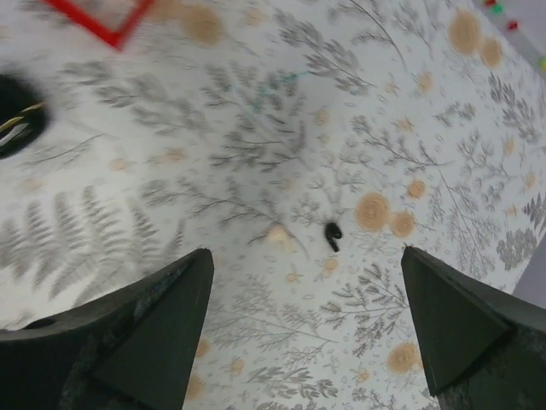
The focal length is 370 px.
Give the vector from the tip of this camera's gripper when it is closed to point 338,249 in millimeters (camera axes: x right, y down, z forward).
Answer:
(50, 23, 205)

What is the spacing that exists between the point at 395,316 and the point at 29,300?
1.108 feet

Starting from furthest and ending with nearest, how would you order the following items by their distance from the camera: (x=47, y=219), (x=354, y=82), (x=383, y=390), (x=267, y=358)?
(x=383, y=390) > (x=267, y=358) > (x=354, y=82) > (x=47, y=219)

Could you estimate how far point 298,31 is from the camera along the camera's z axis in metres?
0.31

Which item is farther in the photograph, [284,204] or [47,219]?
[284,204]

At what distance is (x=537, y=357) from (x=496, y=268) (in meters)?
0.44

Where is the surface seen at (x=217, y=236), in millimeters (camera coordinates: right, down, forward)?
(-47, 27, 324)

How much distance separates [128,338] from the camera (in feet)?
0.27

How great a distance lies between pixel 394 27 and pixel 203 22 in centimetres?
17.2

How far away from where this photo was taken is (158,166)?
0.30m

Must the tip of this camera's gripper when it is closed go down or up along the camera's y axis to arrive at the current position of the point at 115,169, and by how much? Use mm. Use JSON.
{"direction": "up", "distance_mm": 47}

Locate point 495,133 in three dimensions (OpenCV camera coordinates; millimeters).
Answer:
(247, -79, 387)

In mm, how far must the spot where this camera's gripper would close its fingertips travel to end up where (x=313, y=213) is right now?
198

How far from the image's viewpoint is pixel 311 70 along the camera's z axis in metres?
0.32

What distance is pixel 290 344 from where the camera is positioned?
0.36m

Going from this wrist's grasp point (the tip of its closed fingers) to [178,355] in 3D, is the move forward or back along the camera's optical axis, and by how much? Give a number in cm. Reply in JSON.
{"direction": "back", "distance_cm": 3.7}

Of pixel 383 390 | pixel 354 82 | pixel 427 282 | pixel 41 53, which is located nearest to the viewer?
pixel 427 282

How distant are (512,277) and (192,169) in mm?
406

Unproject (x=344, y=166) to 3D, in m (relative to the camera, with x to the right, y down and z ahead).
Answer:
(0.068, -0.036, 0.344)

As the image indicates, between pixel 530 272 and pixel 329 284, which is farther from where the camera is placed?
pixel 530 272

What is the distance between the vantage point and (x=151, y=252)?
312mm

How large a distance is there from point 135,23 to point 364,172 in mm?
225

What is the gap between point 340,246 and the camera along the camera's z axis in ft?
1.18

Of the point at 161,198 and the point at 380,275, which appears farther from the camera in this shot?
the point at 380,275

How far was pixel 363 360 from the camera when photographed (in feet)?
1.29

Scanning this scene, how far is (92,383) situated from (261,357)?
0.31 m

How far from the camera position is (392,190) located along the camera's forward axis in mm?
363
